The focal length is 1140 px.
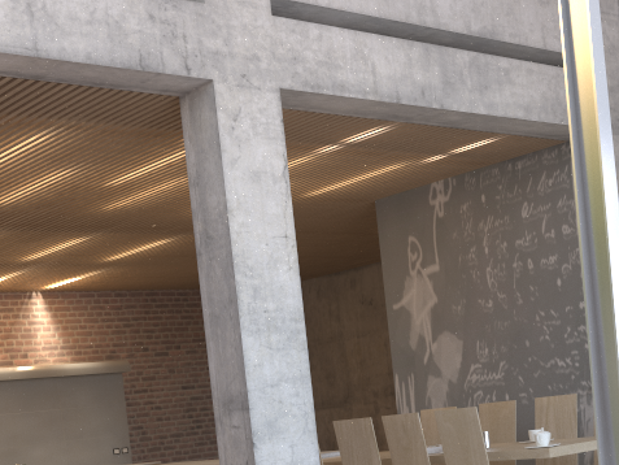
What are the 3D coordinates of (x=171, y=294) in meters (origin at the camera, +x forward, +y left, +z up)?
(16.39, 1.96, -0.86)

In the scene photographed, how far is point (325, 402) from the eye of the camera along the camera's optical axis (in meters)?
17.0

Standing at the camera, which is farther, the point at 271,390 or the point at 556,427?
the point at 556,427

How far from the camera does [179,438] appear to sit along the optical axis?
52.4ft

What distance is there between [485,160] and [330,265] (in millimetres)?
5834

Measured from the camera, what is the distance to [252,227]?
6.93 metres

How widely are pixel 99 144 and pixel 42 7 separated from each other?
75.0 inches

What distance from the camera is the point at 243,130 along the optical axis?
276 inches

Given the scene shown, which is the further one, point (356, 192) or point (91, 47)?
point (356, 192)

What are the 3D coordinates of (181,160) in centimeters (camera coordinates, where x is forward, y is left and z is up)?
(882, 97, 54)

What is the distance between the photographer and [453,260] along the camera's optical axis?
1085cm

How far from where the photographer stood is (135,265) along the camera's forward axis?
539 inches

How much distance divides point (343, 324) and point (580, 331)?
7127mm

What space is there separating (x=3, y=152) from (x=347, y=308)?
30.8 ft

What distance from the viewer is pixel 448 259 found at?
35.7 ft

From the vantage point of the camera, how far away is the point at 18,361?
47.3 ft

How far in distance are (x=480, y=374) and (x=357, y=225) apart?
2898mm

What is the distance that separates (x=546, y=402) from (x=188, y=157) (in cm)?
360

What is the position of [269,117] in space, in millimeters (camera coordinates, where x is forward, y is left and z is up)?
(7194, 253, 679)

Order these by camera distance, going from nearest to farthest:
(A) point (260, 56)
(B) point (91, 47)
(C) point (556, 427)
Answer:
(B) point (91, 47) < (A) point (260, 56) < (C) point (556, 427)

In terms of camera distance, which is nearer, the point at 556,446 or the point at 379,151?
the point at 556,446

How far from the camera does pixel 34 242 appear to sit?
1130 cm

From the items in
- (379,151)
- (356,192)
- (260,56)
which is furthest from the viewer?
(356,192)
